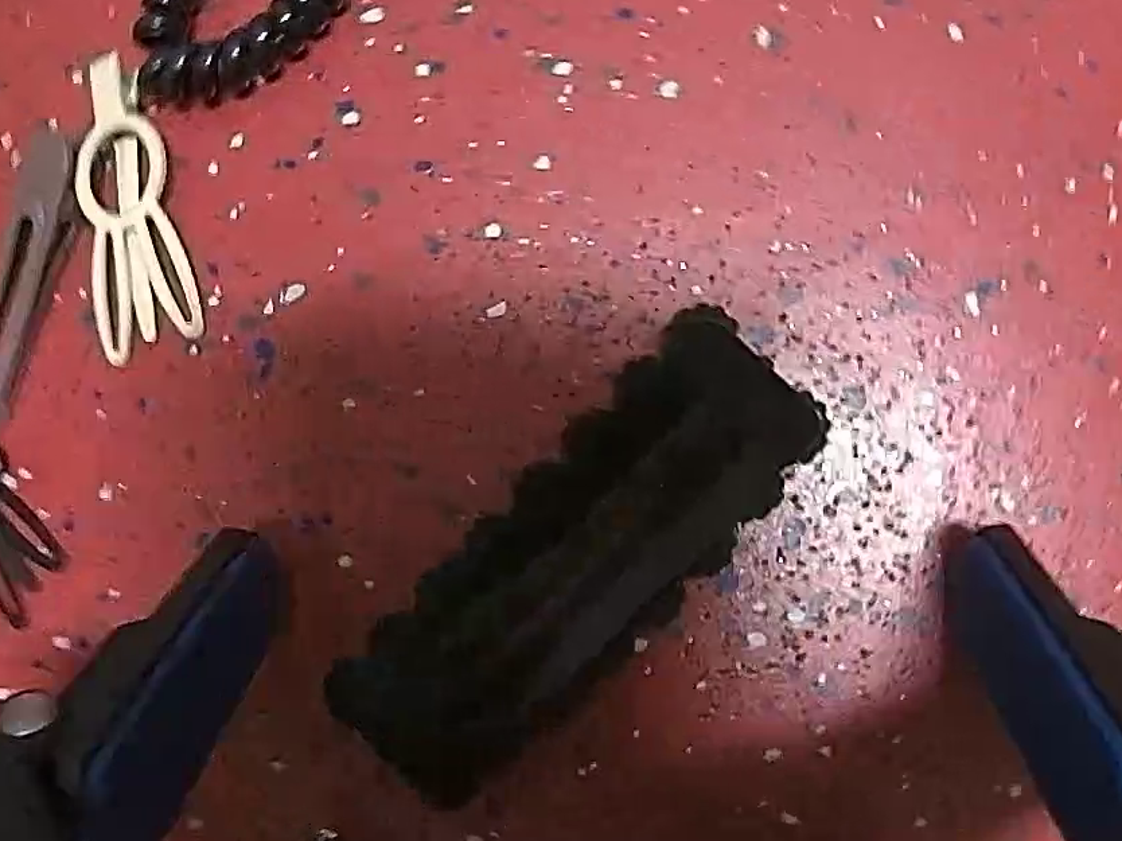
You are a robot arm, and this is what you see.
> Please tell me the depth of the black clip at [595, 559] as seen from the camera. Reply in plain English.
The z-distance from the camera to the black clip at [595, 559] is 9.9 centimetres.
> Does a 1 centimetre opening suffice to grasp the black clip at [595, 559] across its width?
nope
